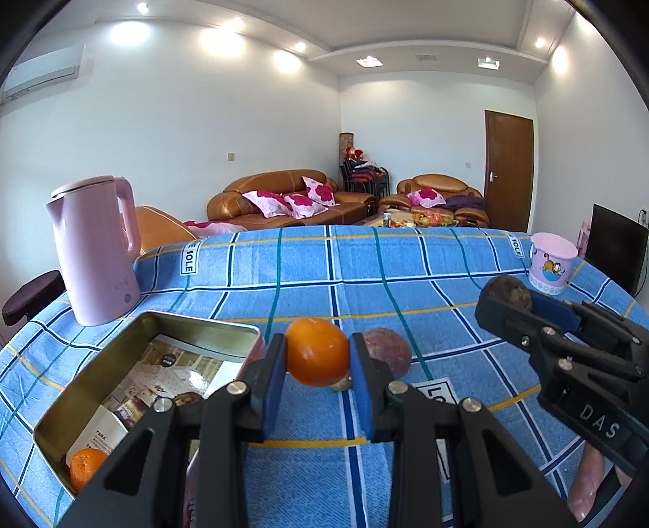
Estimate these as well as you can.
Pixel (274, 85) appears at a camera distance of 2547mm.
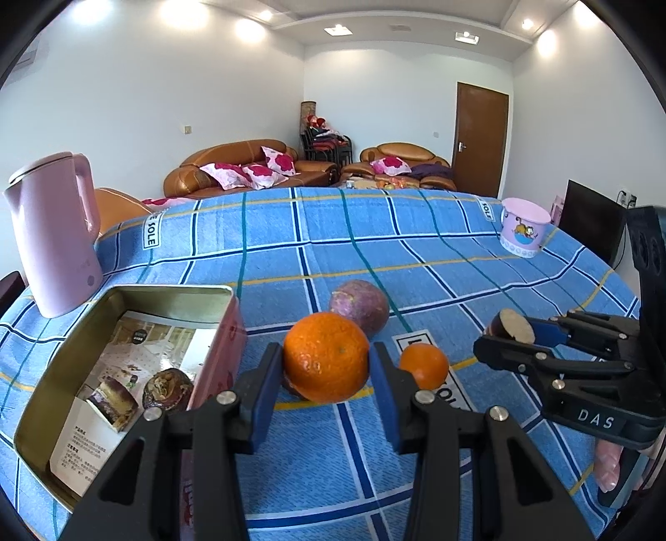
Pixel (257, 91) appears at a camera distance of 2636mm.
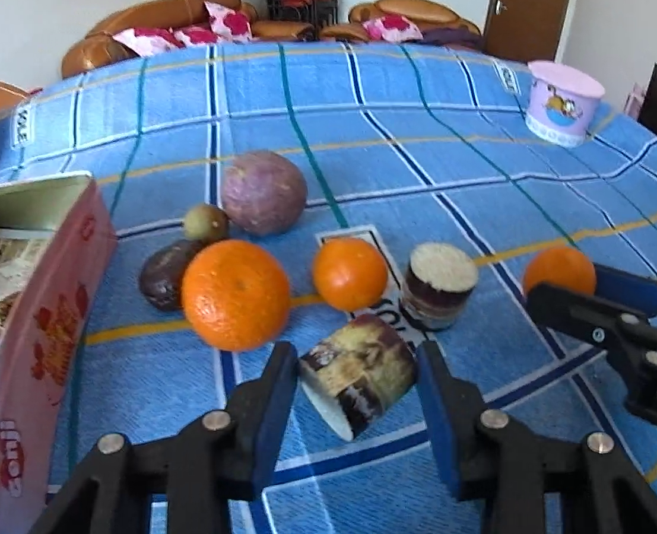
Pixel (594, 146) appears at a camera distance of 358mm.
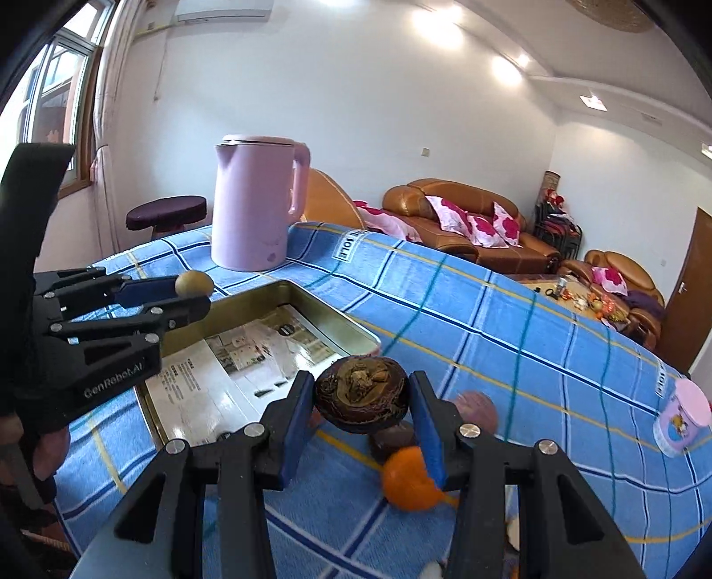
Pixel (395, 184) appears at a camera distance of 2454mm.
